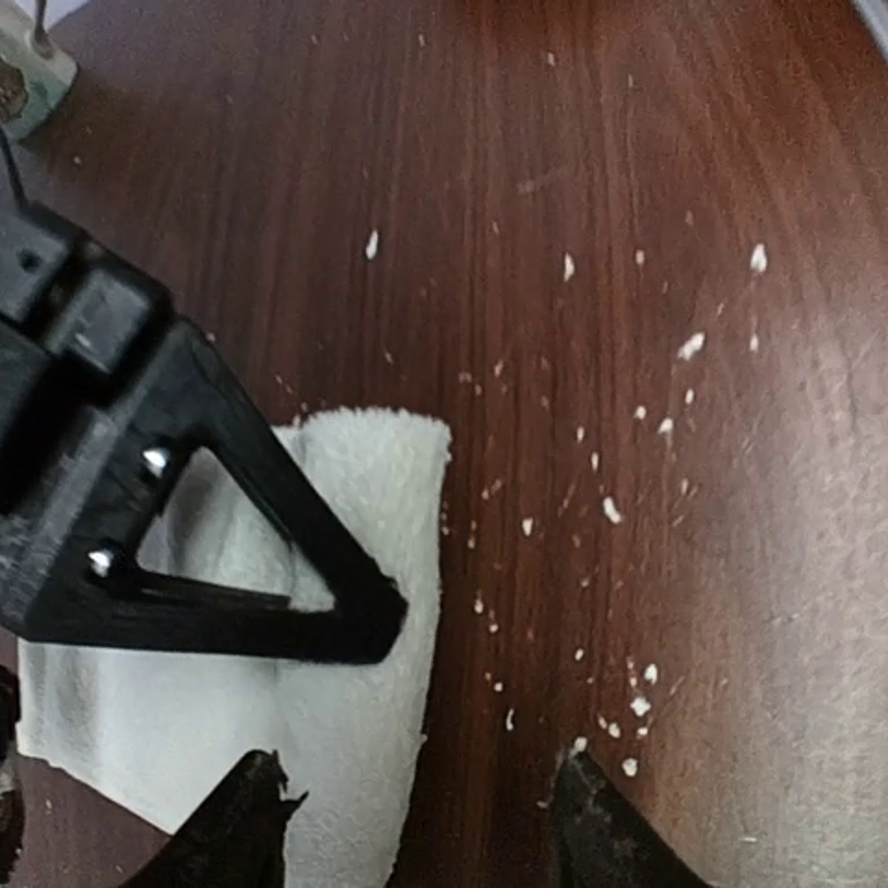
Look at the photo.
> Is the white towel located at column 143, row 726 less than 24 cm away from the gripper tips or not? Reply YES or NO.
YES
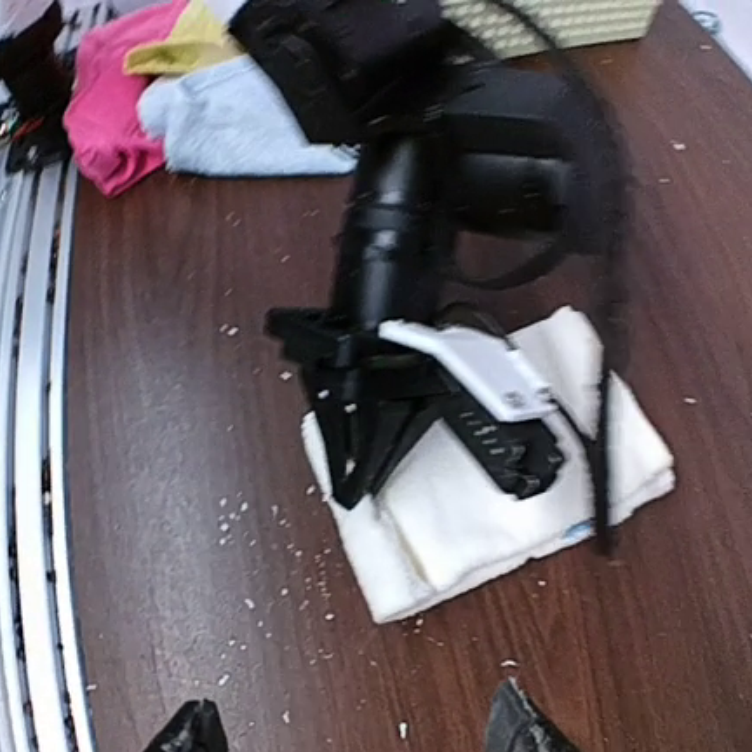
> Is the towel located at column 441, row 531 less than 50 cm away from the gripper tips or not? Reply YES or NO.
YES
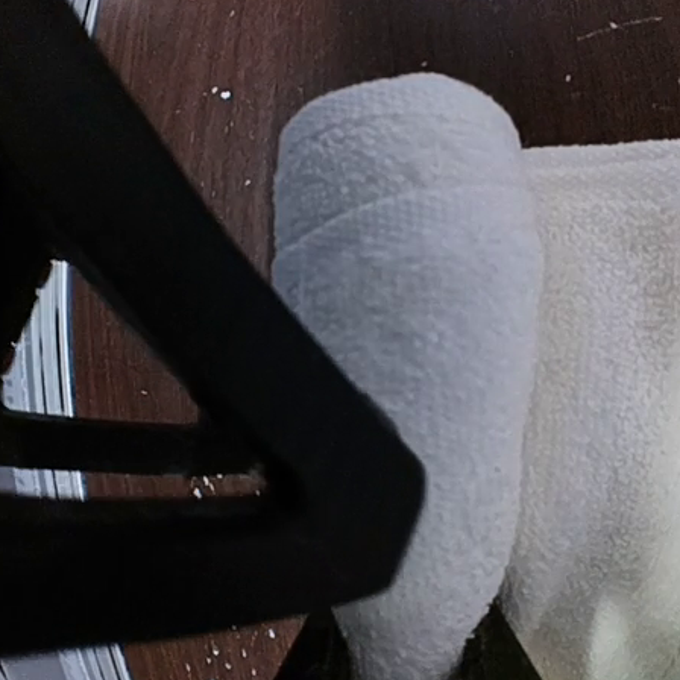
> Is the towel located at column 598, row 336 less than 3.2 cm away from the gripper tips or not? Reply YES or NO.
NO
